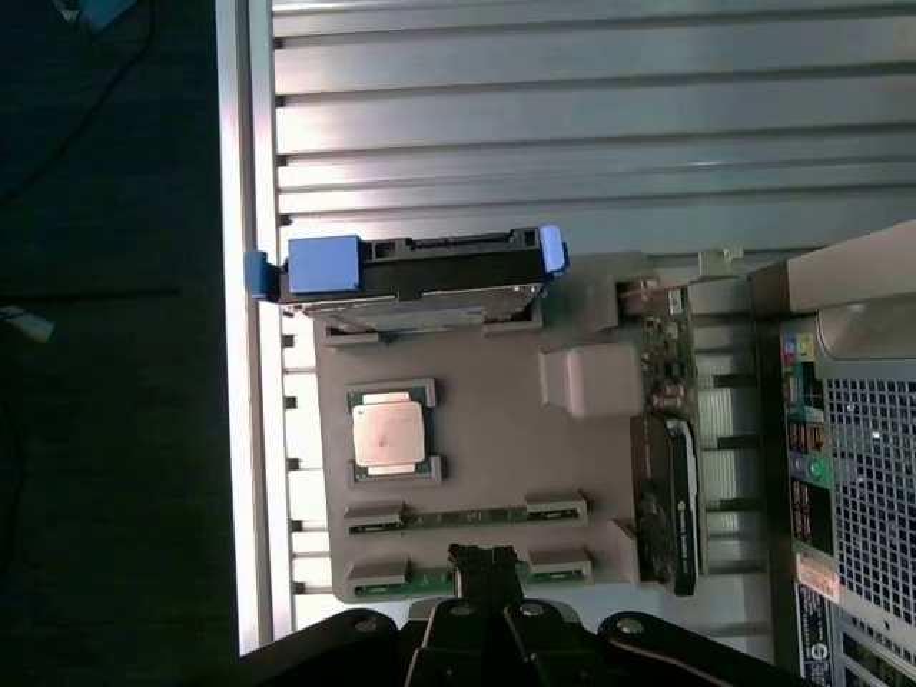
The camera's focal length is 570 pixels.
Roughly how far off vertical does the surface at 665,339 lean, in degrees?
Approx. 8 deg.

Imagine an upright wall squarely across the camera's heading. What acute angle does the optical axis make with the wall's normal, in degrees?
Approx. 87 deg.

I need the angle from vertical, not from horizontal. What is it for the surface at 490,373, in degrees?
Approx. 89 deg.

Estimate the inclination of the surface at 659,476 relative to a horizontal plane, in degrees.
Approx. 83 deg.

